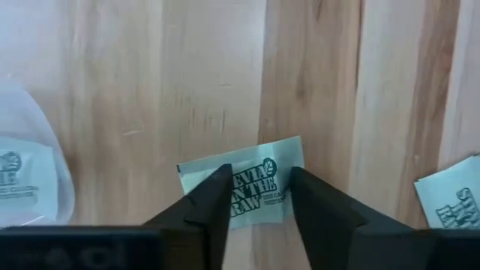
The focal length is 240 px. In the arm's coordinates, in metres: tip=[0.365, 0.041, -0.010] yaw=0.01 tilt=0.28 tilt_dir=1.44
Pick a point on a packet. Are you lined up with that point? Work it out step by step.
Packet: pixel (245, 187)
Going straight down, the gripper lands at: (264, 179)
Error right in the picture: about -0.009 m
Error up in the picture: about -0.003 m
Picture right, in the arm's axes = (cos(yaw), sin(yaw)) = (cos(0.01), sin(0.01)) = (1.000, 0.010)
Picture up, in the arm's axes = (-sin(yaw), cos(yaw)) = (-0.010, 1.000)
Move = error right * picture right + error up * picture up = -0.009 * (1.000, 0.010) + (-0.003) * (-0.010, 1.000) = (-0.009, -0.003) m
Goal = tip + move = (0.365, 0.041) + (-0.009, -0.003) = (0.356, 0.038) m
Length of the move = sqrt((-0.009)^2 + (-0.003)^2) = 0.009 m
Lined up (within 0.02 m)? 0.009 < 0.02, so yes
